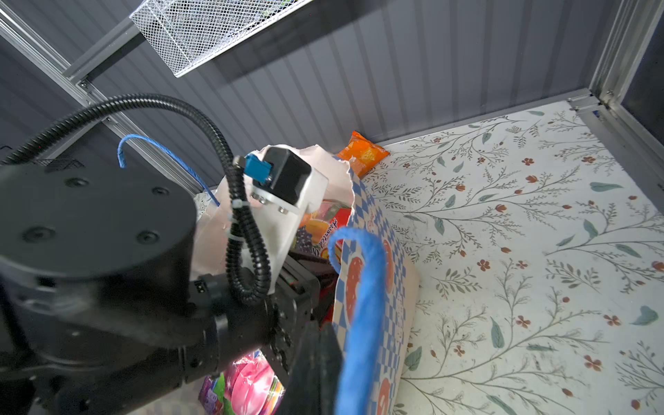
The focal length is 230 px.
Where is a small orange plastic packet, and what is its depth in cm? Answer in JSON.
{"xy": [363, 153], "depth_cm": 58.4}
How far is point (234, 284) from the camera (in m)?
0.151
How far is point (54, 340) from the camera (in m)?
0.077
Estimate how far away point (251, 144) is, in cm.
75.2
